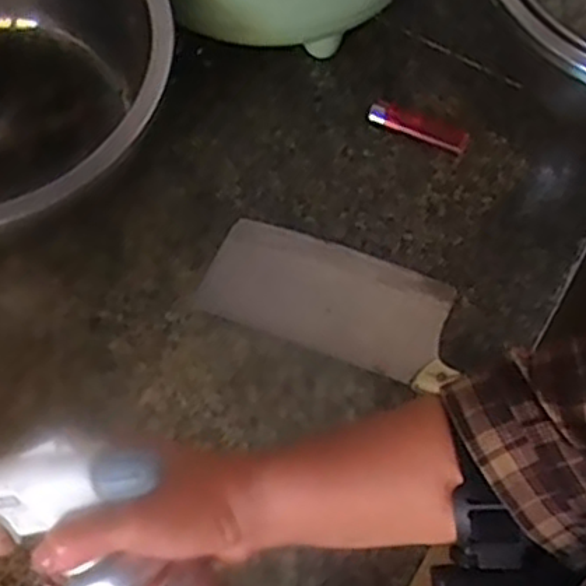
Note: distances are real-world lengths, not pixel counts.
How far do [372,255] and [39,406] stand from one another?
0.269m

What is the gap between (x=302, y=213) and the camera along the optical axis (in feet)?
2.153

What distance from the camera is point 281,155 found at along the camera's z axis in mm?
678

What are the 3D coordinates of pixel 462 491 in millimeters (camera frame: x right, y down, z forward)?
(76, 89, 359)

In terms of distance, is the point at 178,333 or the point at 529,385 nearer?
the point at 529,385

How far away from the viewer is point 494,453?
0.350 metres

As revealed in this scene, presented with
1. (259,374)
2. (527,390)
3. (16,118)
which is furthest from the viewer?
(16,118)

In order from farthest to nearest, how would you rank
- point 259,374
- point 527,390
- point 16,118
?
point 16,118 > point 259,374 > point 527,390

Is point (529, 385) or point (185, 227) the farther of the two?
point (185, 227)

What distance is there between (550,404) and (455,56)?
45.6 cm

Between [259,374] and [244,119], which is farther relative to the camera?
[244,119]

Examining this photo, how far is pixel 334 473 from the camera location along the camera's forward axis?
367 mm

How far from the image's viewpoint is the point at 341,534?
38.3 centimetres

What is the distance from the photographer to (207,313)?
0.623 metres

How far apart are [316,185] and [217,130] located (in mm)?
98

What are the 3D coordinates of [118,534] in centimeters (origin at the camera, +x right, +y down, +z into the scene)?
(-7.5, 10.4, 35.9)

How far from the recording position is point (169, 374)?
60.3 cm

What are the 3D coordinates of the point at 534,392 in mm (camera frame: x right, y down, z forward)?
(106, 44, 350)

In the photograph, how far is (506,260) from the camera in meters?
0.630

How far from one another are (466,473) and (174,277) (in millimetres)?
341

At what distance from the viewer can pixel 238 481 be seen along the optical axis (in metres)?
0.371

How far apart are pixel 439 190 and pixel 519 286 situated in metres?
0.104

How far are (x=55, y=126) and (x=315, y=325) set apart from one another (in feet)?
0.885
